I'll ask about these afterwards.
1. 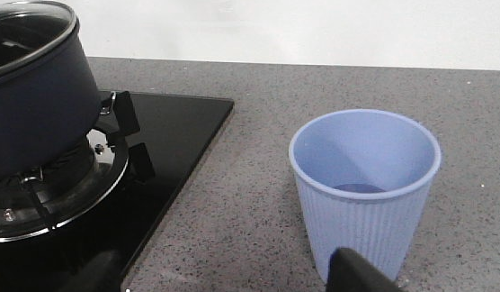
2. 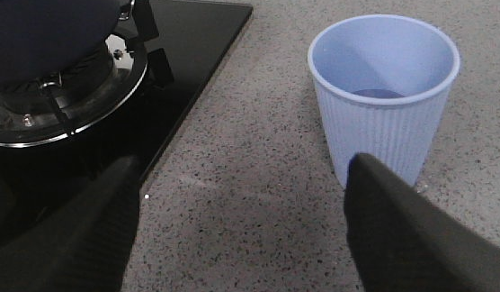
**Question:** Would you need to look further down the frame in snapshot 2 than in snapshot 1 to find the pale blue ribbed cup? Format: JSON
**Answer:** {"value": "no"}

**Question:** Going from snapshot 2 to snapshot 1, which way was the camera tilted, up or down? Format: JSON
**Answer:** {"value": "up"}

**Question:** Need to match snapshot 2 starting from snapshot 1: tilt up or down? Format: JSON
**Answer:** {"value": "down"}

